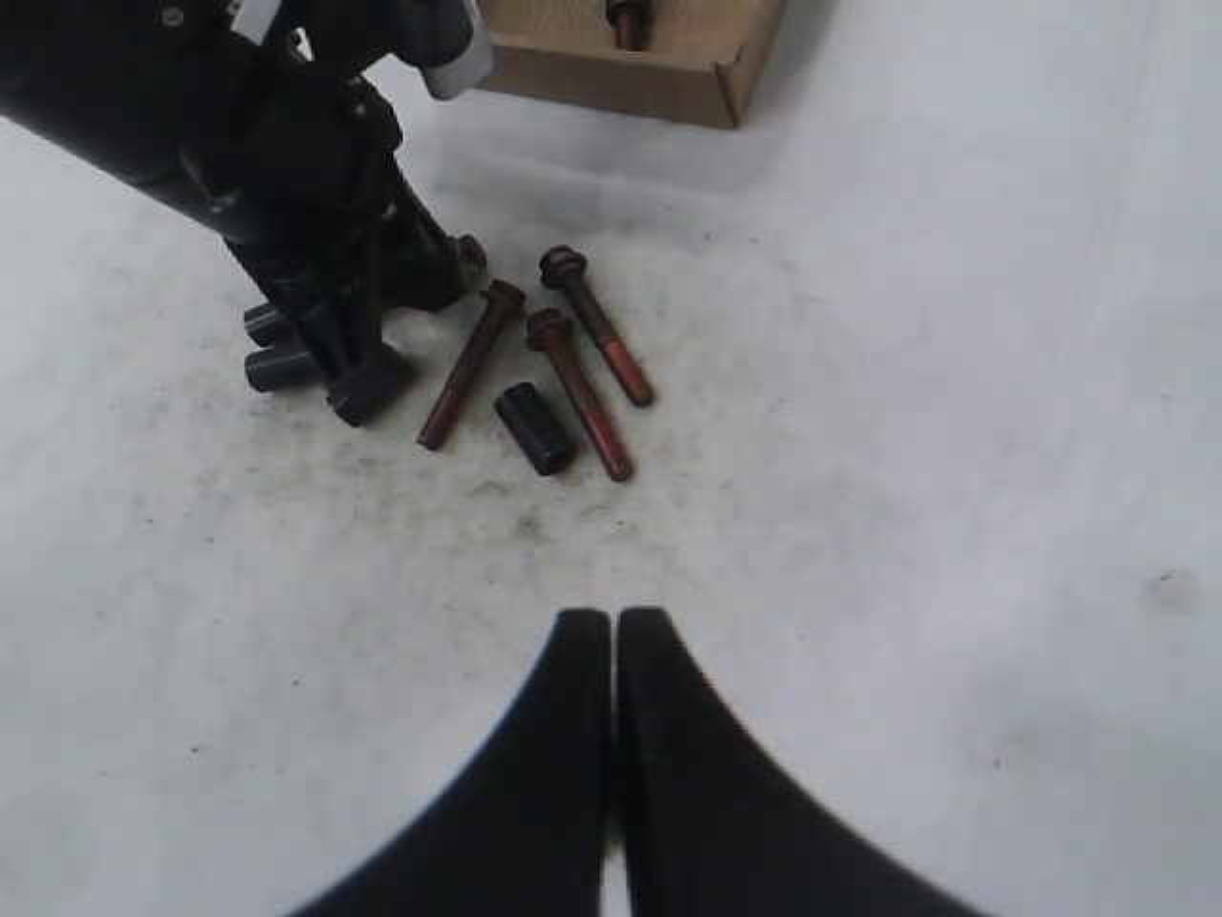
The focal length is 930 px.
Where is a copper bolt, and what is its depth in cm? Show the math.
Position in the image: (506, 300)
Endpoints: (430, 449), (511, 287)
Apparent size = √((511 - 430)² + (449 - 287)²) = 181 px
Real size ≈ 7.3 cm
Distance from the camera = focal length · real size / apparent size = 930 · 7.3 / 181 = 37.5 cm
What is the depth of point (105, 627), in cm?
39.5
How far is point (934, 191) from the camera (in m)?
0.35
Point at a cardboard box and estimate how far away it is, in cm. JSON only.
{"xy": [697, 71], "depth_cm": 34.9}
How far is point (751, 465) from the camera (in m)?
0.34
